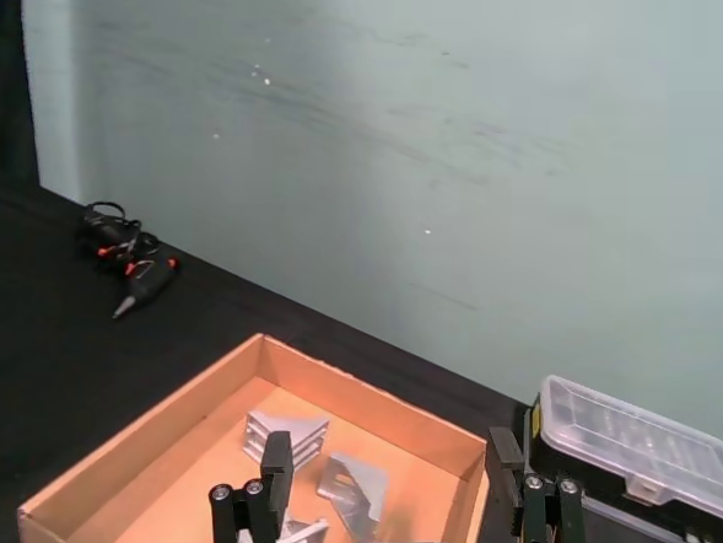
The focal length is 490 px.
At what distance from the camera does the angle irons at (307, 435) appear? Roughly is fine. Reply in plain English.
In this image, the depth of the angle irons at (307, 435) is roughly 12 in.

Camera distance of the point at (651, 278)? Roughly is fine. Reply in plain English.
From the lens, the point at (651, 278) is about 25 in away.

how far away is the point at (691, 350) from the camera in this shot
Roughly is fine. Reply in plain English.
The distance between the lens and the point at (691, 350) is 25 in.

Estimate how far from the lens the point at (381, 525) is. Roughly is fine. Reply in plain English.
Judging by eye, the point at (381, 525) is 12 in from the camera.

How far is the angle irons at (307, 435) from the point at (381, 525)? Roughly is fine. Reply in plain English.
The actual distance between the angle irons at (307, 435) and the point at (381, 525) is close to 3 in.

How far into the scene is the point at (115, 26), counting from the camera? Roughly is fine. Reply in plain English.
The estimated depth of the point at (115, 26) from the camera is 33 in.

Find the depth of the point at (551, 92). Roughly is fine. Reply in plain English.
From the lens, the point at (551, 92) is about 24 in away.

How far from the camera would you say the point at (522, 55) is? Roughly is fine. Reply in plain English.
In camera coordinates, the point at (522, 55) has a depth of 24 in.

